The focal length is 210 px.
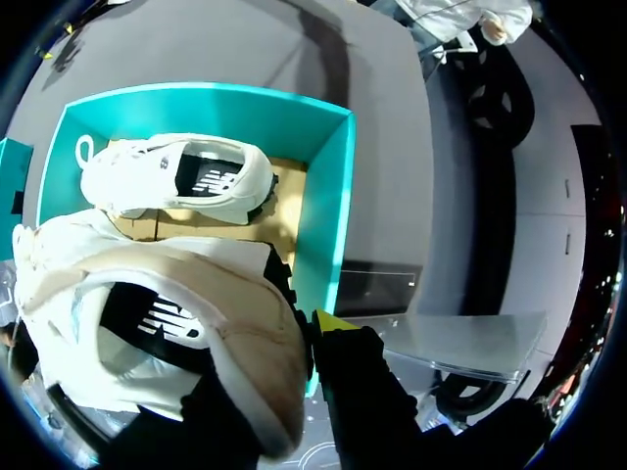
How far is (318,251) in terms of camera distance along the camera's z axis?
0.692ft

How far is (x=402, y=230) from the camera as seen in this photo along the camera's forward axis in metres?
0.363

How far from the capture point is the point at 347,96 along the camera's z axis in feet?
1.050

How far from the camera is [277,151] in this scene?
0.266 m

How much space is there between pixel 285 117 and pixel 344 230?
0.127m

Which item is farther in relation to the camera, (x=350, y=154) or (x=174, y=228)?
(x=174, y=228)

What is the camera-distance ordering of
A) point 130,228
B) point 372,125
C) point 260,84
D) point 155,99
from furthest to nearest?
point 372,125, point 260,84, point 130,228, point 155,99

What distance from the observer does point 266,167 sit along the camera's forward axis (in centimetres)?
18.5

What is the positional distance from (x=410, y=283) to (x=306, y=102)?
1.235 feet

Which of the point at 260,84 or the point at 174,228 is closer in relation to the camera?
the point at 174,228

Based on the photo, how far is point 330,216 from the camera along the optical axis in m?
0.191

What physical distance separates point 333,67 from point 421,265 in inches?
17.57

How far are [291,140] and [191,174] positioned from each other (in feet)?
0.421

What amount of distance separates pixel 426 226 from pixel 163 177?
0.448 m

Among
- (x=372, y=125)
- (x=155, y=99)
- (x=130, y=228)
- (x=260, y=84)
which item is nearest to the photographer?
(x=155, y=99)

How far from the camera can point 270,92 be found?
0.151 m

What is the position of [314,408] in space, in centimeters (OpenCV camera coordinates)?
(1.8, 37.3, 32.7)

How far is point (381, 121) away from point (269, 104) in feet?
0.884

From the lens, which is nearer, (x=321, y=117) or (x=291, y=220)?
(x=321, y=117)

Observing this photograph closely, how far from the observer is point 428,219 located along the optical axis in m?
0.384

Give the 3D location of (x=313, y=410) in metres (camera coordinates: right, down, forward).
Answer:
(0.016, 0.381, 0.327)

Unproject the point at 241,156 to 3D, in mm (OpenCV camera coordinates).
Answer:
(-72, -86, 210)

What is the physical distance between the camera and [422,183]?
375 mm
